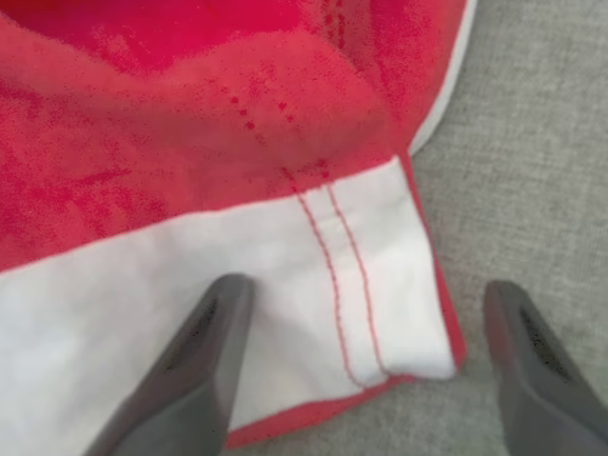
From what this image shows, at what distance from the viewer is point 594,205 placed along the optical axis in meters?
0.105

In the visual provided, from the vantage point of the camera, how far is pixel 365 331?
0.096m

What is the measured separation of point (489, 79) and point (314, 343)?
0.067m

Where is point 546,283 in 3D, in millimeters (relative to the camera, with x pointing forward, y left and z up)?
(102, -44, -10)

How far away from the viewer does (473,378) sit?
0.327 feet

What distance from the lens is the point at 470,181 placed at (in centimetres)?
11.5

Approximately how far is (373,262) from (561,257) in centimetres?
3.6

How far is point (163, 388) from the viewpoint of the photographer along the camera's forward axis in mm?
81

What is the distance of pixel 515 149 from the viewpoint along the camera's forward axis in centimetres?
11.5

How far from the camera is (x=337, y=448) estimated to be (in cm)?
10.3

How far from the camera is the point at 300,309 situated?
0.100m

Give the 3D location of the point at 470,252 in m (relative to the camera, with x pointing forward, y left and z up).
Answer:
(0.109, -0.031, -0.005)

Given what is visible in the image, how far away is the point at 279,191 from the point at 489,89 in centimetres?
5.4

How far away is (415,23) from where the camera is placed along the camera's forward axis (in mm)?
105

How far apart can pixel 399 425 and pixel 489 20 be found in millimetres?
89

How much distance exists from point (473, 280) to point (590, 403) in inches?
1.41

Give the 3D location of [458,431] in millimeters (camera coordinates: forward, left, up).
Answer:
(97, -26, -35)
